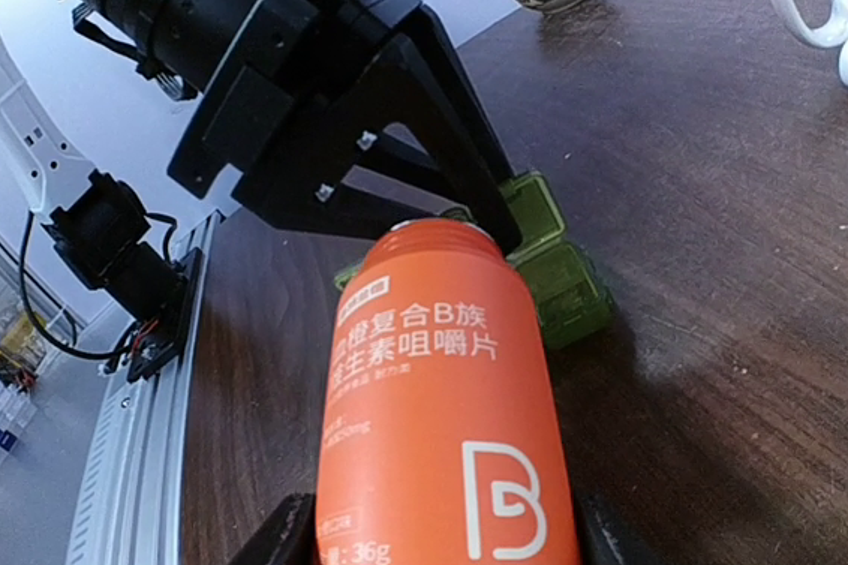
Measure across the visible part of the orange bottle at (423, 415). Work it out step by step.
Physical span ~ 4.5 cm
Edge pixels: (325, 415), (555, 415)
Span in the image = 555 - 325 = 230 px
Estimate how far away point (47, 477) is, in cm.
34.1
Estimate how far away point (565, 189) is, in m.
0.258
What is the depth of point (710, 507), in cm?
11.2
